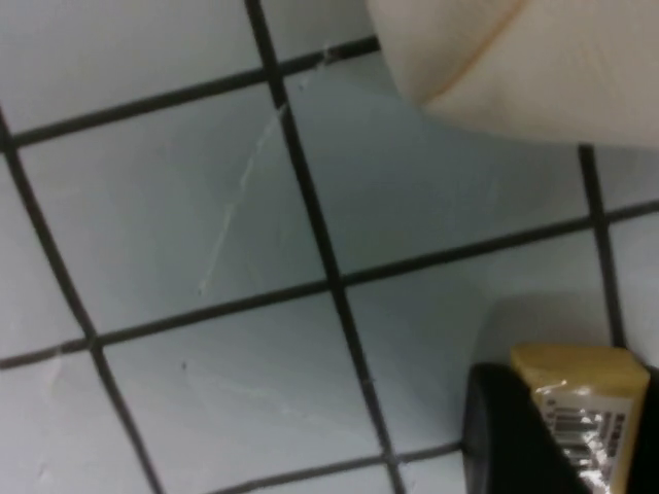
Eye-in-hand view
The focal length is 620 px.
[request] what's the real distance the spot at pixel [277, 474] to the spot at pixel [26, 379]
[cm] Number only.
[reply] 6.1
[request] Is the gap between the camera and the spot at pixel [26, 379] smaller than 20 centimetres?
[reply] Yes.
[request] Given 8 centimetres, is the spot at pixel [277, 474] nearer the camera than that?
[reply] No.
